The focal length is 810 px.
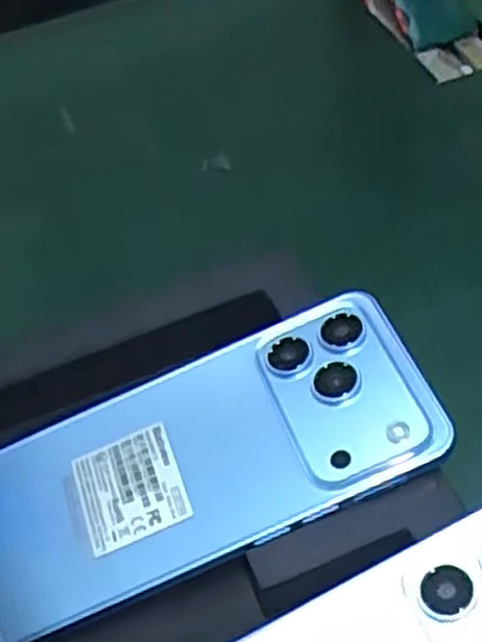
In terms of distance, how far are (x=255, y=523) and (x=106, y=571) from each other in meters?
0.05

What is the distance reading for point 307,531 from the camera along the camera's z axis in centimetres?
25.1

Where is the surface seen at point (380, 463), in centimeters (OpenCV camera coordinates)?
(4.4, 4.6, 25.2)

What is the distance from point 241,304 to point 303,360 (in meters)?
0.05

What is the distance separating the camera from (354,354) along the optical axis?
0.917ft

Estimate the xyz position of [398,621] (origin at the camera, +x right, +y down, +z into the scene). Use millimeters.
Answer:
(45, 86, 221)

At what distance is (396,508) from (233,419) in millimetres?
65

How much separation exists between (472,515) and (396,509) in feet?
0.09

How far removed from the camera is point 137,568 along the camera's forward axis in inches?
9.93

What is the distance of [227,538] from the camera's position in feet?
0.82

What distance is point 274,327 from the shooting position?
0.977 ft

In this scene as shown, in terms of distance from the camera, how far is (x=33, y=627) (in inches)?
9.75

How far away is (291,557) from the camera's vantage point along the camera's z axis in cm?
24.7

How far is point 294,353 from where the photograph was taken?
28.6 cm

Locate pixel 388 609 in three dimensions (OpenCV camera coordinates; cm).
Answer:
(4.3, 8.3, 22.4)

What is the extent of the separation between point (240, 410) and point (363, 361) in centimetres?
4.6

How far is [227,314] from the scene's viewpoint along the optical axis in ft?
1.05
